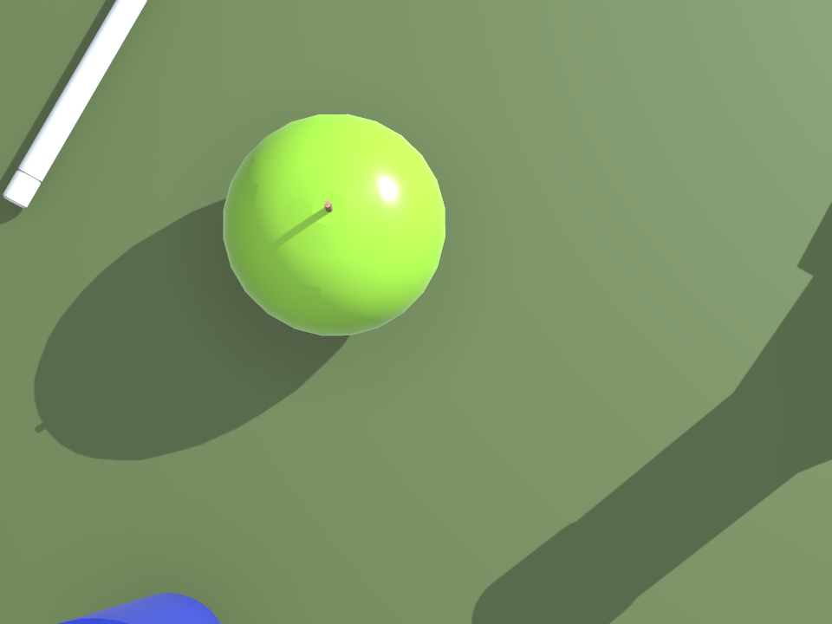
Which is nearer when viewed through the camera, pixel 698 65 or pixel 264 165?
pixel 264 165

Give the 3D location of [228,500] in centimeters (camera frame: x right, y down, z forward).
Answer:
(-7.3, 7.3, 46.1)

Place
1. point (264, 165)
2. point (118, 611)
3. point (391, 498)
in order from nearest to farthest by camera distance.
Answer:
point (118, 611) < point (264, 165) < point (391, 498)

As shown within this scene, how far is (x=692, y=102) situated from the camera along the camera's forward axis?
476 mm

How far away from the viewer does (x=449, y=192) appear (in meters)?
0.47

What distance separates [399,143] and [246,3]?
4.27 inches

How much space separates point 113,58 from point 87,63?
11 millimetres

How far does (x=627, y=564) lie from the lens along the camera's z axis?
461 millimetres

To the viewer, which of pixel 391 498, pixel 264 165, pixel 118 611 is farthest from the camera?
pixel 391 498

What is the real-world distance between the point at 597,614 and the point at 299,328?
162mm

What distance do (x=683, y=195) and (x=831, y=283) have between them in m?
0.07

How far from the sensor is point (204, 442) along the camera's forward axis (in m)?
0.46

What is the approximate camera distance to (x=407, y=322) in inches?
18.40

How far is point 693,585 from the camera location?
461mm

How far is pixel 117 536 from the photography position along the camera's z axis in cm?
45.9

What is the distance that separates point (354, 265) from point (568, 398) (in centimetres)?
11.6

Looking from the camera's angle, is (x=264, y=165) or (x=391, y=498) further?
(x=391, y=498)

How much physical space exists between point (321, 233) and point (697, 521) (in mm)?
190

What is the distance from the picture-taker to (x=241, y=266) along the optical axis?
0.41 metres

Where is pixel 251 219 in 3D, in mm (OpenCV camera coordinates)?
(-56, -31, 403)

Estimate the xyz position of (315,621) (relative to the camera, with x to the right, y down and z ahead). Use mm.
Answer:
(-39, 120, 458)

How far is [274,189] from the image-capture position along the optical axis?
40.0 cm
